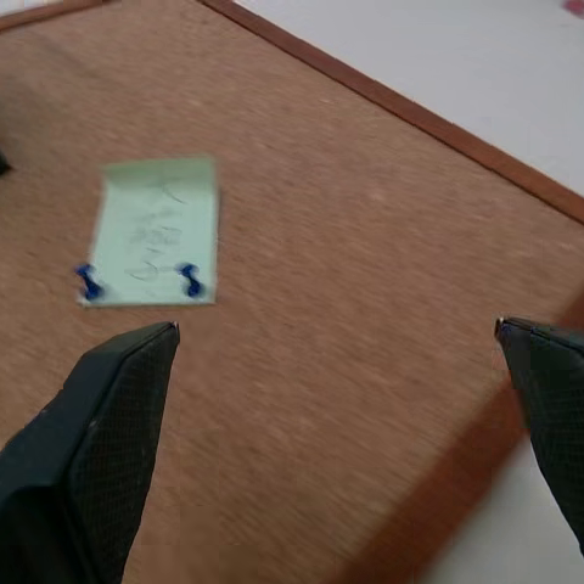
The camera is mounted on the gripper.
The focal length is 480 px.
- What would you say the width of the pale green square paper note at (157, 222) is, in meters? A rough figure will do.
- I'd say 0.05 m.
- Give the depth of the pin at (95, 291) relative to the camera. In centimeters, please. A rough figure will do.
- 18 cm.
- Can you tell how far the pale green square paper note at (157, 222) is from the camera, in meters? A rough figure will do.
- 0.21 m.
